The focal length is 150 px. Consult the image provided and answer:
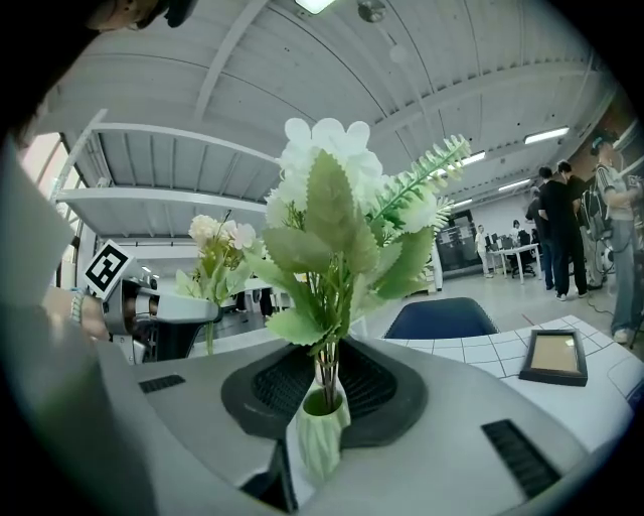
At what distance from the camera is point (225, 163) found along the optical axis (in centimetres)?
87.7

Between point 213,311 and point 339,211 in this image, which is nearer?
point 339,211

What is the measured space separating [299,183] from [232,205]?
32.25 inches

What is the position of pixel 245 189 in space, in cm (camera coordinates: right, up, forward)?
(-73.1, 63.4, 122.8)

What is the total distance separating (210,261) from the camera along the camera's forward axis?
17.9 centimetres

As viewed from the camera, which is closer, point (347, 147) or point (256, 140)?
point (347, 147)

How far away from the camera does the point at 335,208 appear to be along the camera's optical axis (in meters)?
0.074

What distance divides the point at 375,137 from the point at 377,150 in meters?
0.570

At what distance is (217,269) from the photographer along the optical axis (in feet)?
0.594

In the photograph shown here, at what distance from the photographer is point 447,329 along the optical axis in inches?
15.40

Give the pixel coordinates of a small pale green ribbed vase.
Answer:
[319, 441]

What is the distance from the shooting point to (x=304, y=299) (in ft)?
0.294

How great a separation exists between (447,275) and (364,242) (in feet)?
19.320

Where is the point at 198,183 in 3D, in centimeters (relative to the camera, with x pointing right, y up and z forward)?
(-103.8, 62.0, 96.3)

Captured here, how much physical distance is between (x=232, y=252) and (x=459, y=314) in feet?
2.158

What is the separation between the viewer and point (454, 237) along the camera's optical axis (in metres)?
4.048

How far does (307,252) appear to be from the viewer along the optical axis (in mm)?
80
